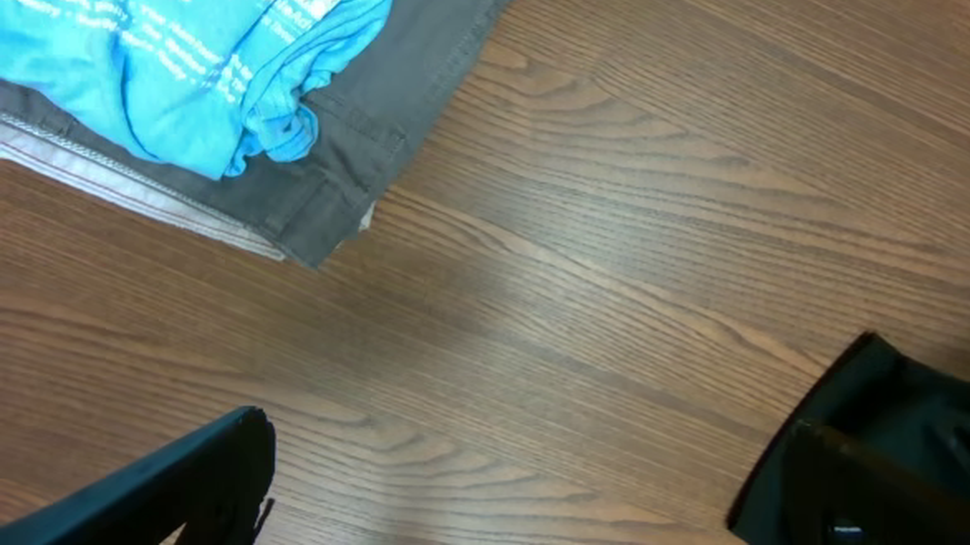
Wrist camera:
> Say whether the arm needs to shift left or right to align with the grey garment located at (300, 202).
left
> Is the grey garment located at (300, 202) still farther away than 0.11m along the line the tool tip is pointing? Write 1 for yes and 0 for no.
1
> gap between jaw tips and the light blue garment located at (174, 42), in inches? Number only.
11.6
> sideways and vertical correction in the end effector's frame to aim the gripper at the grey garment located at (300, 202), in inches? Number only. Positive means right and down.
[-5.1, 1.5]
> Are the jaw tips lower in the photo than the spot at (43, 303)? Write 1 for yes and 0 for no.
1
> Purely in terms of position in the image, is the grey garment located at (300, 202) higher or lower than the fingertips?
higher
